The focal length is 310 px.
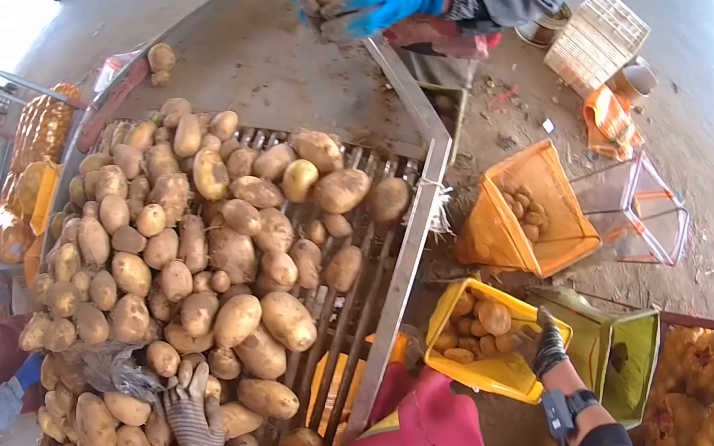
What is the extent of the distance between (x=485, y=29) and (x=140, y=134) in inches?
24.66

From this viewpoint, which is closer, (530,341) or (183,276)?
(183,276)

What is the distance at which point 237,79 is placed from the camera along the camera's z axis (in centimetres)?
58.2

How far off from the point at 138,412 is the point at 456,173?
1.251 m

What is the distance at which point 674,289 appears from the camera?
3.059 ft

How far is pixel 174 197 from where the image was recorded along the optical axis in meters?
0.421

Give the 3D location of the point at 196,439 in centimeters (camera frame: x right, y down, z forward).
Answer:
(-24.5, 30.3, 32.9)

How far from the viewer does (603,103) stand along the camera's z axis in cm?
107.1

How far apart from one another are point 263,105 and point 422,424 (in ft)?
1.967

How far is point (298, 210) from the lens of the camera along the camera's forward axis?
502 millimetres

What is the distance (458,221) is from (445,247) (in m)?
0.135

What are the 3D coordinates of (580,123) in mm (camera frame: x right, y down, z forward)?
(1078, -535, 1197)

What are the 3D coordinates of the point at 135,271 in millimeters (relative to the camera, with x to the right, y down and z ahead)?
(-335, 59, 379)

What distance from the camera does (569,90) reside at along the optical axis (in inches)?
48.39

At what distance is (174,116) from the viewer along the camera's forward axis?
0.512m

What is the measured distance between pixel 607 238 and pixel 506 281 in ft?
1.579

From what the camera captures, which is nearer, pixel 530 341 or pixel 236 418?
pixel 236 418

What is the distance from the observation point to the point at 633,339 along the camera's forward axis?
0.622 m

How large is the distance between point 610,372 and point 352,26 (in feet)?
3.844

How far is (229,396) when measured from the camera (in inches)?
17.07
